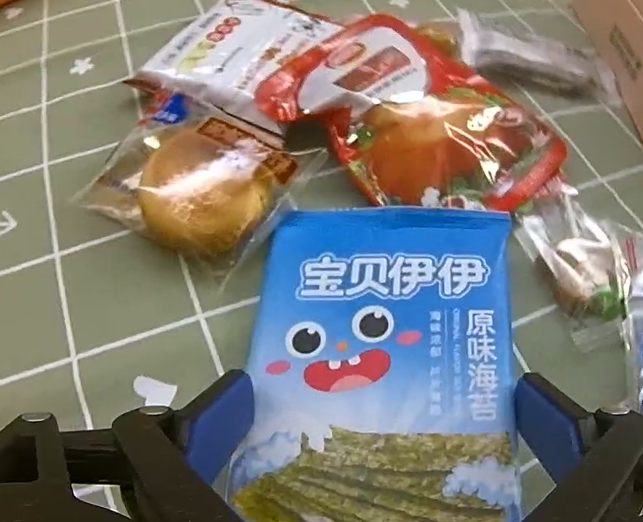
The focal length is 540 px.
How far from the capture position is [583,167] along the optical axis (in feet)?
0.803

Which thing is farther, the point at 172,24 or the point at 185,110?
the point at 172,24

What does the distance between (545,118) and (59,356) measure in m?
0.255

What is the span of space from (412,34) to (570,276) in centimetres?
14.8

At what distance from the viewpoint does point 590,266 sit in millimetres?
202

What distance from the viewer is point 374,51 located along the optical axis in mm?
246

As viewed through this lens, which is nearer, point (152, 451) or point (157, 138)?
point (152, 451)

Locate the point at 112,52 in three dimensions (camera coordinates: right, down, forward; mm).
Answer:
(-121, -116, 273)

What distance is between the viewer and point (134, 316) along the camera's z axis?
0.187m

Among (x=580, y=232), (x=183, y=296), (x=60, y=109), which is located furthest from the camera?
(x=60, y=109)

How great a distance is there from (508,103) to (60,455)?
0.237 m

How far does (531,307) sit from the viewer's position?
0.648 feet

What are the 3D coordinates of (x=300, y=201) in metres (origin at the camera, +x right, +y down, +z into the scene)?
(-0.009, -0.024, 0.219)

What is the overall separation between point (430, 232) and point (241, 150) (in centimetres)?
8.3

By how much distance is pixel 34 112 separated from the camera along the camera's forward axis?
0.801ft

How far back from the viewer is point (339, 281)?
0.546 ft

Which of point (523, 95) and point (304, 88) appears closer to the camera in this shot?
point (304, 88)

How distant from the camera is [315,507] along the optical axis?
129mm

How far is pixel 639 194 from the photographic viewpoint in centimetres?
23.8

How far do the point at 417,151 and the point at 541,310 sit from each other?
0.271 feet

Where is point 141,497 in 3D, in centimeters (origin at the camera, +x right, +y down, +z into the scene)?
(-2.9, 3.7, 7.6)

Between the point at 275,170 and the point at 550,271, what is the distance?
0.118m

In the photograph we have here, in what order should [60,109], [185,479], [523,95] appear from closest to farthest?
[185,479] → [60,109] → [523,95]
